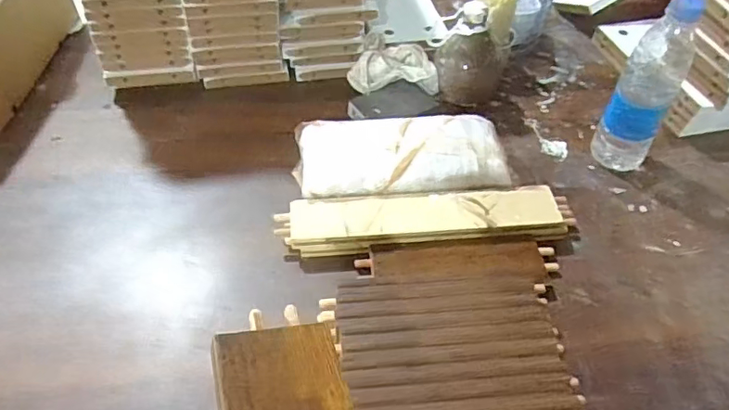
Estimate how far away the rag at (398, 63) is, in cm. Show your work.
Opposite edges: (346, 75), (437, 75)
Physical size ≈ 12.3 cm
Size in the image = 437 - 346 = 91 px
Focal length ≈ 550 px
Depth = focal length × physical size / size in the image = 550 × 12.3 / 91 = 74.3 cm
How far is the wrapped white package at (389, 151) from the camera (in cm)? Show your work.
Opposite edges: (293, 169), (506, 159)
Physical size ≈ 24.7 cm
Size in the image = √((506 - 293)² + (169 - 159)²) = 213 px
Depth = focal length × physical size / size in the image = 550 × 24.7 / 213 = 63.8 cm
